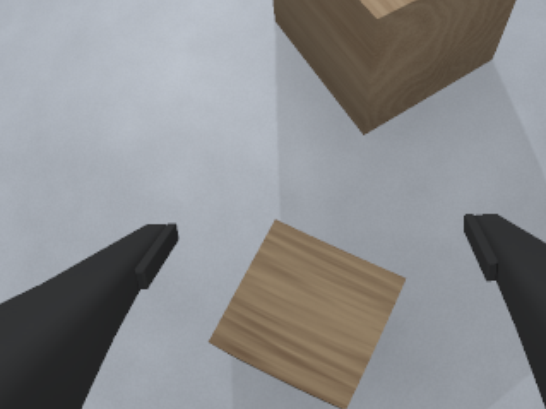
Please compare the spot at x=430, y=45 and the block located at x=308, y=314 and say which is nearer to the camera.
The nearer one is the block located at x=308, y=314.

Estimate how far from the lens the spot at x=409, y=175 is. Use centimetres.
Depth: 17.2 centimetres.

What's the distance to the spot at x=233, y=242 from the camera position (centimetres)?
It's 17.0 centimetres away.

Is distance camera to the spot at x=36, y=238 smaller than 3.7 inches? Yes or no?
No

